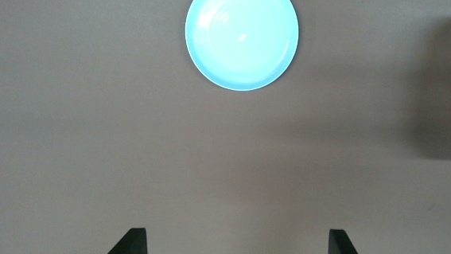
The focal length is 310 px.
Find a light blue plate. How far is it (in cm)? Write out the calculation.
Position in the image: (241, 22)
Edge pixels: (185, 31), (297, 31)
Size in the image = 297 - 185 = 112 px
Actual size ≈ 18.5 cm
Distance from the camera = focal length * actual size / size in the image = 310 * 18.5 / 112 = 51.2 cm
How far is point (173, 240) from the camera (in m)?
0.64
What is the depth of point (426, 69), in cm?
53.7
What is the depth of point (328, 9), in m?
0.51
